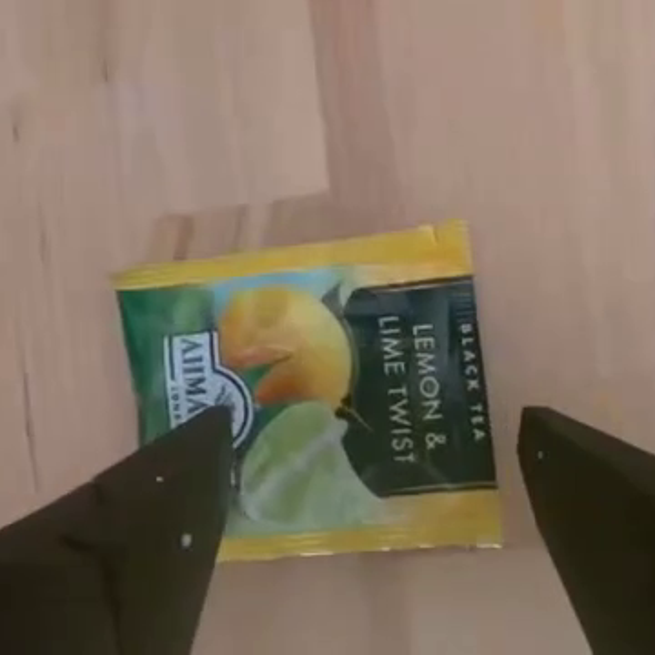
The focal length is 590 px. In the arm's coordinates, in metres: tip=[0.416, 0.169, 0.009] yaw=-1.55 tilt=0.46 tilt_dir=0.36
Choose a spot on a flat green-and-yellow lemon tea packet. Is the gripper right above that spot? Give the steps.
Flat green-and-yellow lemon tea packet: at (304, 386)
Where the gripper would land: (387, 427)
Gap right in the picture ≈ -0.017 m
Gap up in the picture ≈ 0.008 m
Picture right, in the arm's axes = (cos(yaw), sin(yaw)) = (cos(-1.55), sin(-1.55)) = (0.021, -1.000)
Picture up, in the arm's axes = (-sin(yaw), cos(yaw)) = (1.000, 0.021)
Move = gap right × picture right + gap up × picture up = -0.017 × (0.021, -1.000) + 0.008 × (1.000, 0.021) = (0.008, 0.017) m
Target = tip + move = (0.416, 0.169) + (0.008, 0.017) = (0.424, 0.186) m
Length of the move = √(0.008² + 0.017²) = 0.019 m
Lined up (within 0.02 m)? 0.019 < 0.02, so yes
